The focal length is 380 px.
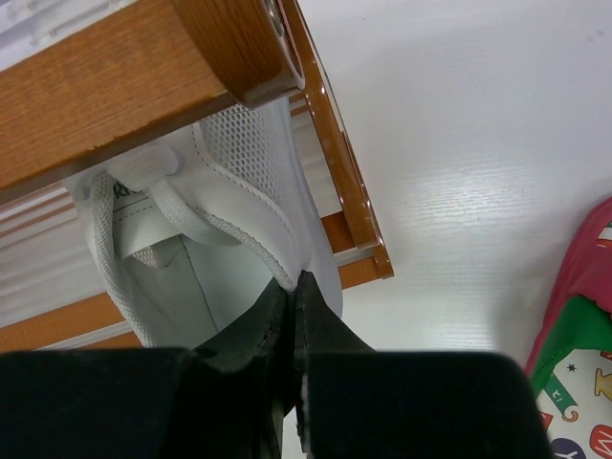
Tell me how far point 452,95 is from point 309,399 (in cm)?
34.9

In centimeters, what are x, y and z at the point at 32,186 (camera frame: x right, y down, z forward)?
(-5.5, -0.9, 7.5)

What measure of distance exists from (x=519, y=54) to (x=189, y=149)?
1.051 feet

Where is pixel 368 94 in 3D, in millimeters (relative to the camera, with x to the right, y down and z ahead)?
(55, -125, 341)

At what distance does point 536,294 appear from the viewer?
323 mm

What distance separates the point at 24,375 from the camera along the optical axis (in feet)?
0.106

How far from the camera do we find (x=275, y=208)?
0.127 meters

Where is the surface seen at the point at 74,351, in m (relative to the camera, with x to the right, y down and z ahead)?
(-0.021, 0.011, 0.034)

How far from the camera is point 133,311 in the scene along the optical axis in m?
0.133

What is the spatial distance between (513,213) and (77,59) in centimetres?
33.8

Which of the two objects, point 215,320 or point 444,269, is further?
point 444,269

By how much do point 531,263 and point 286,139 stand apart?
27.4 centimetres

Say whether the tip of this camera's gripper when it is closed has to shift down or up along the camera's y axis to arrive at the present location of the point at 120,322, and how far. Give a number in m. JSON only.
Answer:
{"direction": "down", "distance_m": 0.034}

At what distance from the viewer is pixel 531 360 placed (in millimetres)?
313

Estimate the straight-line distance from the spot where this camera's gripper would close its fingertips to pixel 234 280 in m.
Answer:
0.027

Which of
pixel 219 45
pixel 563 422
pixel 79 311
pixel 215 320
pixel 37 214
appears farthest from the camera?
pixel 37 214

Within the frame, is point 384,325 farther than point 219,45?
Yes

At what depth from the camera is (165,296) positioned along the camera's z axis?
147 millimetres

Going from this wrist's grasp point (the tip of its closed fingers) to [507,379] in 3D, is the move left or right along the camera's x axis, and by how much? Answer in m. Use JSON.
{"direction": "right", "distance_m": 0.022}

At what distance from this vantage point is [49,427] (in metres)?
0.030

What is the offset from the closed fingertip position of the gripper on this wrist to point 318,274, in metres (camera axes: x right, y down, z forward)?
(0.010, -0.001, 0.011)

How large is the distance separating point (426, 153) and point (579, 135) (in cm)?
12.4

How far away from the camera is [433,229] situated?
1.103ft

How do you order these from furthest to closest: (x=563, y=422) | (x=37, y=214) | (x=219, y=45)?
1. (x=37, y=214)
2. (x=563, y=422)
3. (x=219, y=45)

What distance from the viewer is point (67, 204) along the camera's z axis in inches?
15.46

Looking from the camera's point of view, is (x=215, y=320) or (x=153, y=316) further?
(x=215, y=320)

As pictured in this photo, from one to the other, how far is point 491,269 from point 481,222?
0.138ft
